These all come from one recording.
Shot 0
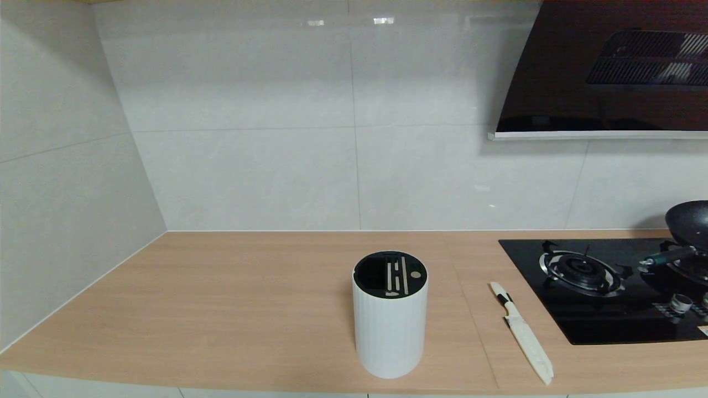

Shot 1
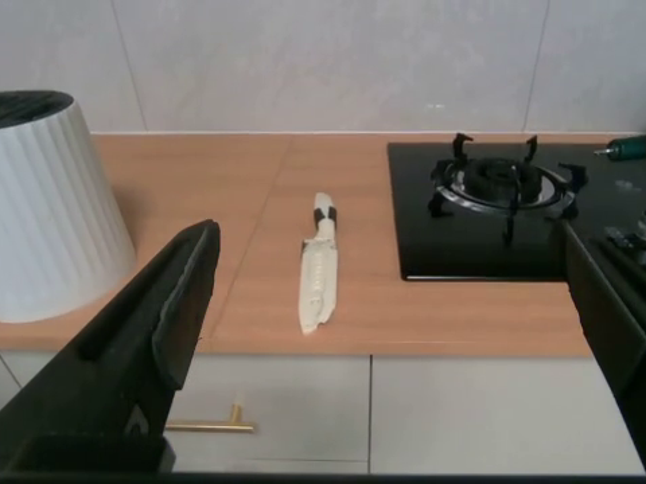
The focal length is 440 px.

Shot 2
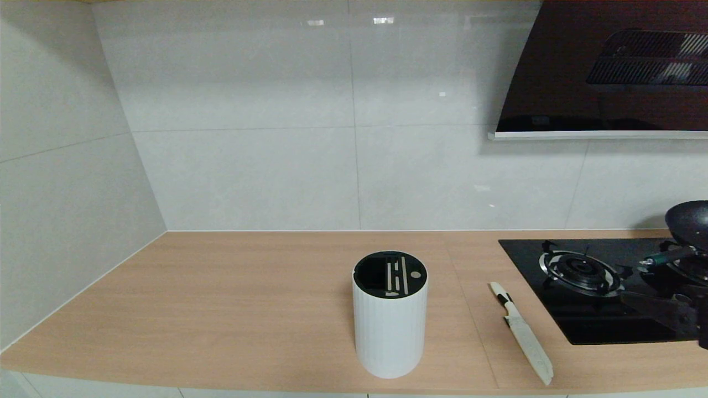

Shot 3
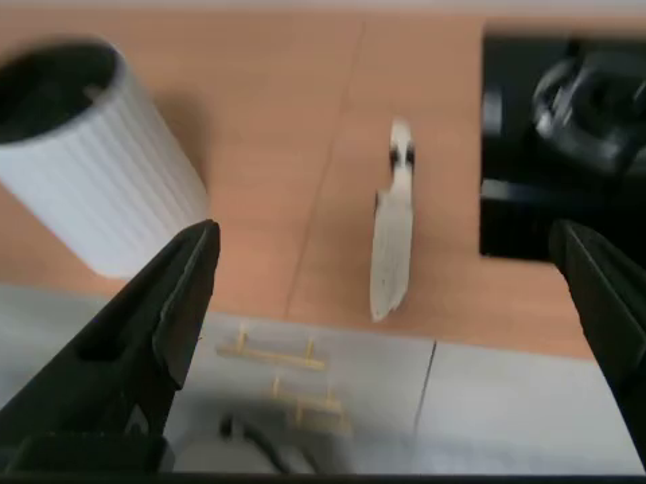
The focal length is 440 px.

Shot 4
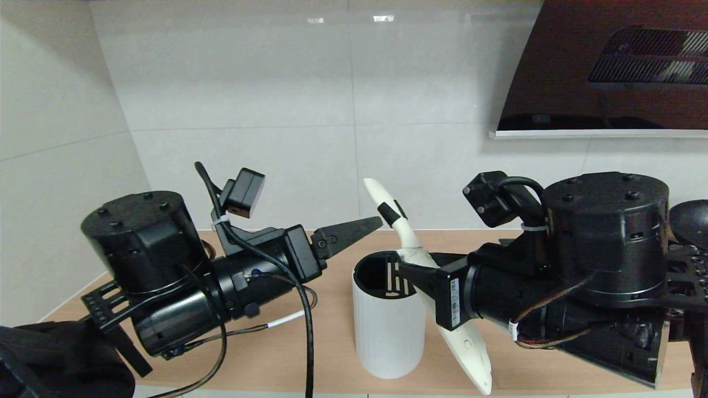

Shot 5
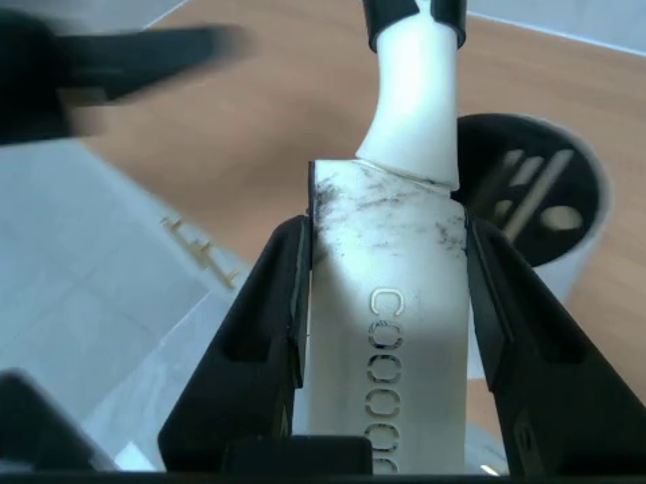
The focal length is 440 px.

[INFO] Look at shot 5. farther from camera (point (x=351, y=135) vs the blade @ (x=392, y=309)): point (x=351, y=135)
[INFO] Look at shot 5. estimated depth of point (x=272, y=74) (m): 0.781
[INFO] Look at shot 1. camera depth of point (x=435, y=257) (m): 0.485
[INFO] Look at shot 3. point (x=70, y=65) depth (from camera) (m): 0.378
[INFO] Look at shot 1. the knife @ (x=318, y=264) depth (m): 0.458
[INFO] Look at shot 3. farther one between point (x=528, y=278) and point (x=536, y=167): point (x=536, y=167)
